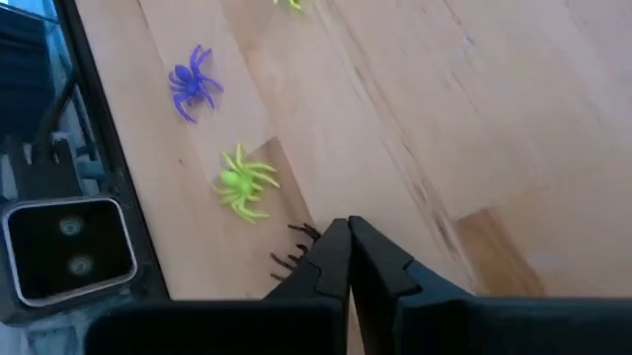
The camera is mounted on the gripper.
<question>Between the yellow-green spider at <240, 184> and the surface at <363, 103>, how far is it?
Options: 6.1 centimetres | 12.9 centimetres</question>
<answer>6.1 centimetres</answer>
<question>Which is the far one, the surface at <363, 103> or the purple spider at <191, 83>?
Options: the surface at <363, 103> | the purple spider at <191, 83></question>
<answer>the purple spider at <191, 83></answer>
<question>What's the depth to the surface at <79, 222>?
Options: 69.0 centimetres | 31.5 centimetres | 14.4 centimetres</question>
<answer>14.4 centimetres</answer>
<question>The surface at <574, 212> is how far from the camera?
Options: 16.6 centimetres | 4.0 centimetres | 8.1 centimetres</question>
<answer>8.1 centimetres</answer>
